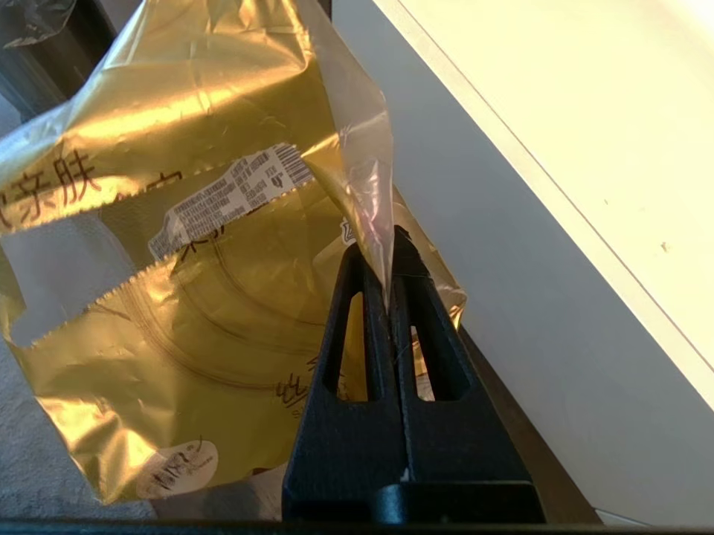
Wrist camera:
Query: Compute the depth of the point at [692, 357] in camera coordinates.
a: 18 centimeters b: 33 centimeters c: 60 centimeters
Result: b
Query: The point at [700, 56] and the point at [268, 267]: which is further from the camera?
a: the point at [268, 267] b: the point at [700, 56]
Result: b
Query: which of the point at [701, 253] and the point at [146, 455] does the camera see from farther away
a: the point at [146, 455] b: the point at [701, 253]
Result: b
